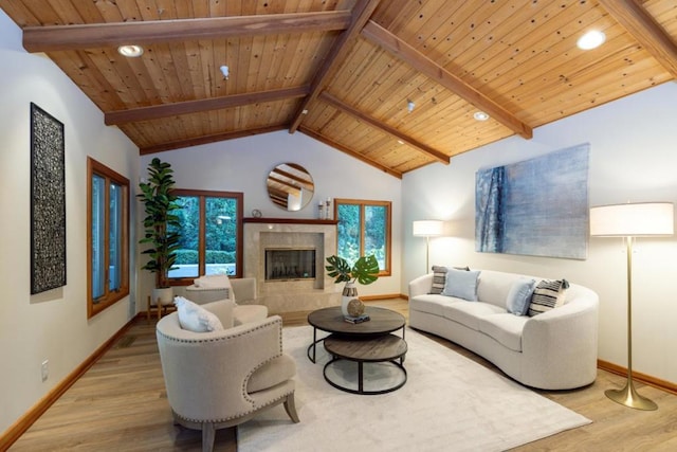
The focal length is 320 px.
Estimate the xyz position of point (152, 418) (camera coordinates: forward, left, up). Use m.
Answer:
(2.31, 1.33, -1.38)

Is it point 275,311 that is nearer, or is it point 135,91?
point 135,91

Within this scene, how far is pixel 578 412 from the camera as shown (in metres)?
2.44

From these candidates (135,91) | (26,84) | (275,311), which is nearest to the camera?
(26,84)

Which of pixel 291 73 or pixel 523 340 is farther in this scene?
pixel 291 73

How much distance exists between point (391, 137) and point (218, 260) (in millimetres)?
3545

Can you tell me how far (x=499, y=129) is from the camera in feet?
14.0

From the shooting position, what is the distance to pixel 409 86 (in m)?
3.89

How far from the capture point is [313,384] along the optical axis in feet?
9.25

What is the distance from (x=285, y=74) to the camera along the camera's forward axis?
12.5 feet

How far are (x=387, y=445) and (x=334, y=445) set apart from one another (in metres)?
0.33

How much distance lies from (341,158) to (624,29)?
14.4ft

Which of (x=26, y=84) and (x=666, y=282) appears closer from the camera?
(x=26, y=84)

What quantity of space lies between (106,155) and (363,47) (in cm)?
311

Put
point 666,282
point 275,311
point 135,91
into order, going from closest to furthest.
point 666,282 < point 135,91 < point 275,311

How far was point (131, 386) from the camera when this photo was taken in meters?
2.78

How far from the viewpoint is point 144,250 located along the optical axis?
5.09 m

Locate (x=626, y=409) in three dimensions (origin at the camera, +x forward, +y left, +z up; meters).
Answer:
(2.48, -2.21, -1.40)

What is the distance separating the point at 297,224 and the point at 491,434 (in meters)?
4.22

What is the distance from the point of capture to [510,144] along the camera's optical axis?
435 centimetres

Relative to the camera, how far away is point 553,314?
2.74 meters

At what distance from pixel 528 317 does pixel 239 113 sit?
14.7 feet

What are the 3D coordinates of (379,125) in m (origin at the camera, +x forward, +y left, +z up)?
(4.93, -0.62, 1.53)
